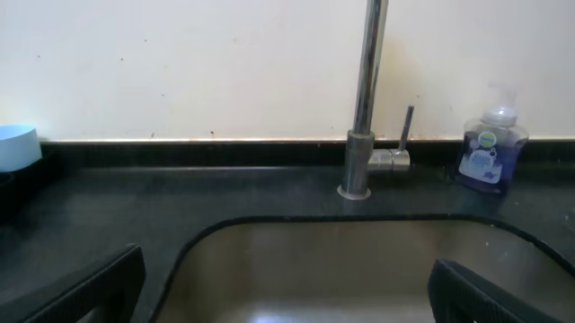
What's the lateral misalignment of the faucet relative to the jaws (inches)? No need to be exact. Say it as you would aloud.
four inches right
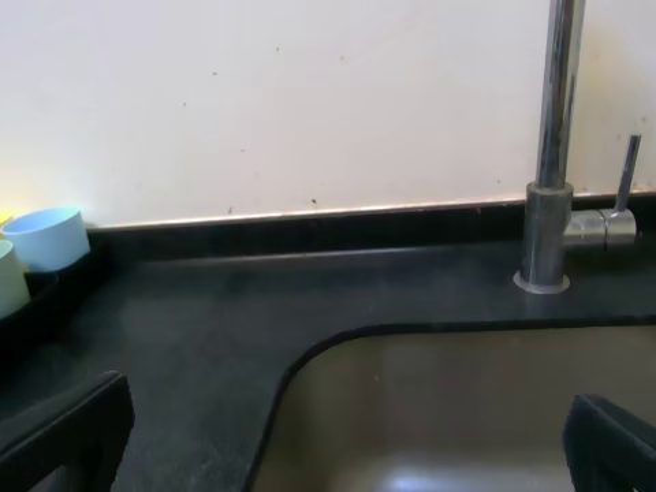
What's the lateral misalignment of the faucet relative to the jaws (inches)? No need to be exact. Say it as you would aloud.
seven inches right
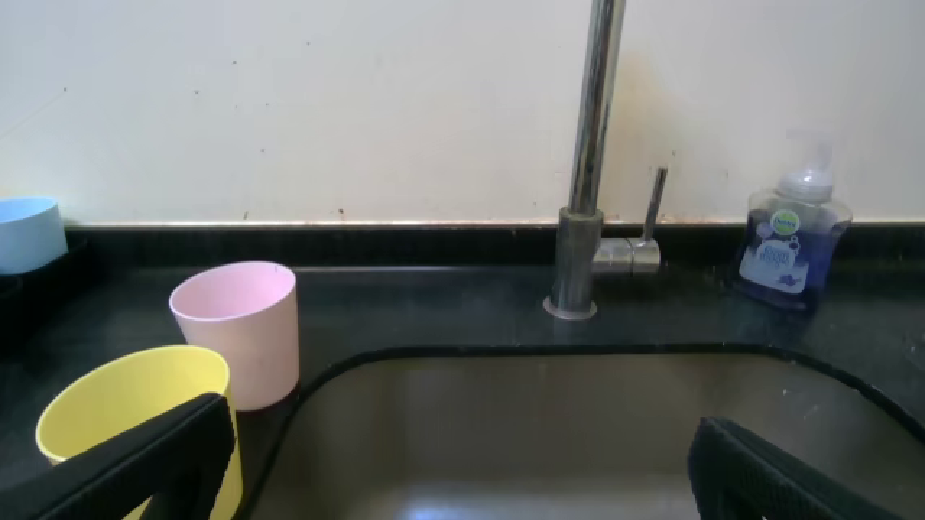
What's the lateral misalignment of the faucet relative to the jaws (inches)? No need to be exact. Say it as you would aloud.
four inches right
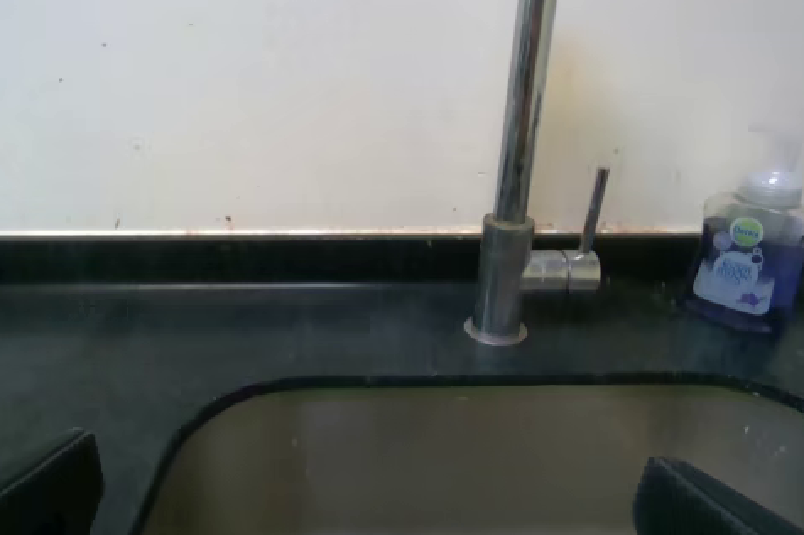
What's the lateral misalignment of the soap bottle relative to the jaws (inches)? No need to be exact. Say it as you would aloud.
twelve inches right
